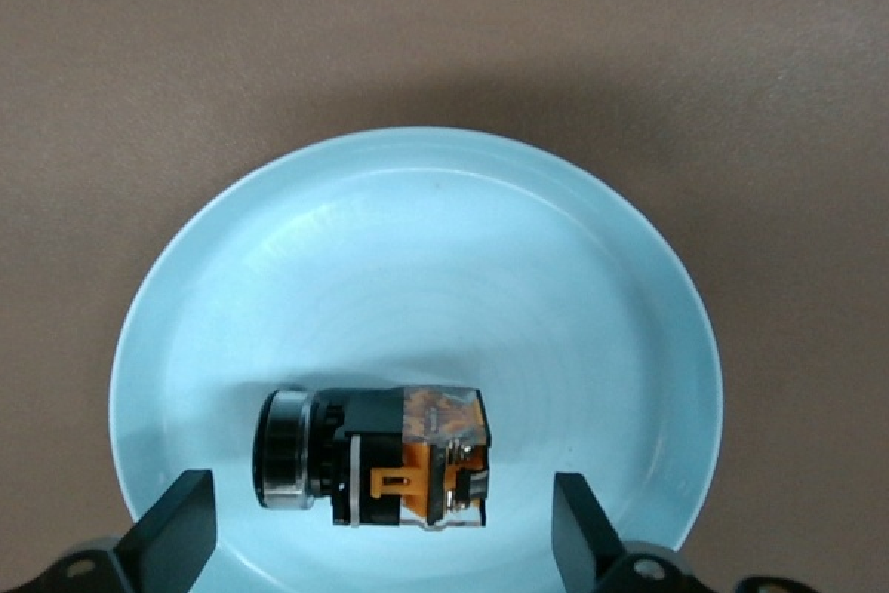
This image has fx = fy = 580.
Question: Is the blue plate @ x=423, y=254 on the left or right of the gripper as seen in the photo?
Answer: Right

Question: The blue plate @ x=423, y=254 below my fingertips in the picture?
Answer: No

